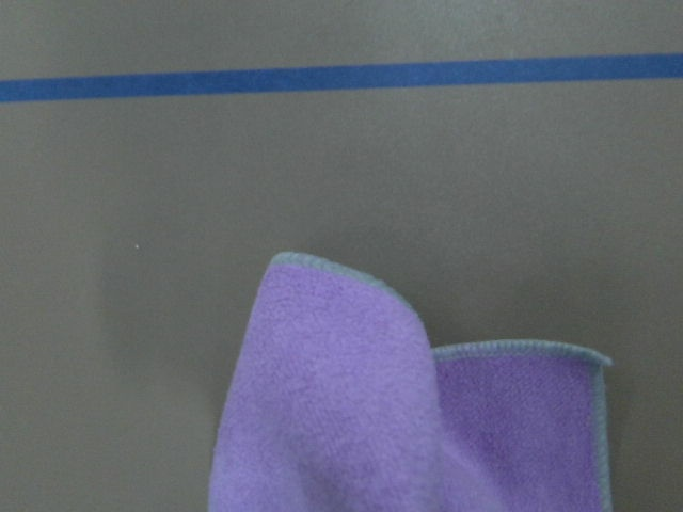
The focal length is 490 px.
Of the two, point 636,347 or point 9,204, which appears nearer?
point 636,347

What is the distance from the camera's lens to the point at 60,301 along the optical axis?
0.714 feet

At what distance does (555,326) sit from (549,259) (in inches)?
1.08

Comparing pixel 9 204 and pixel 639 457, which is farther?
pixel 9 204

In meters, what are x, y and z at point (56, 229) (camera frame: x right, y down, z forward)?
(-0.127, -0.011, 0.219)

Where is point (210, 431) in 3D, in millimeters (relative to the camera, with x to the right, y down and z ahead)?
(-56, 75, 210)

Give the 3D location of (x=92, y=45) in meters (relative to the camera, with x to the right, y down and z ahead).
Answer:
(-0.112, -0.094, 0.220)

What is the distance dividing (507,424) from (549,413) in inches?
0.65

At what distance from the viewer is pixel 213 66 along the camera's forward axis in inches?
8.47

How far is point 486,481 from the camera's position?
19.0 centimetres

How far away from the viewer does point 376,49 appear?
0.210 m

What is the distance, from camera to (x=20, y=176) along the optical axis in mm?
221

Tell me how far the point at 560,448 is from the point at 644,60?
16.0 cm

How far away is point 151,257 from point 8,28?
0.126 m

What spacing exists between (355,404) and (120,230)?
5.35 inches

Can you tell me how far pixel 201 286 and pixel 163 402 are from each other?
5.3 cm

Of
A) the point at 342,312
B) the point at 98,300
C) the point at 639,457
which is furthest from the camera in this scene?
the point at 98,300

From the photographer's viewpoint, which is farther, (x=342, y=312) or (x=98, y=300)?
(x=98, y=300)

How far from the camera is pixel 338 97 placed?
21.0 centimetres

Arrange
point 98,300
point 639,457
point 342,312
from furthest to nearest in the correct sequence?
1. point 98,300
2. point 639,457
3. point 342,312

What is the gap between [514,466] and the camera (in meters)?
0.192

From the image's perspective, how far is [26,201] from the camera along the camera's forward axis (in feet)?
0.722

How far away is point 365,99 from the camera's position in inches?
8.24
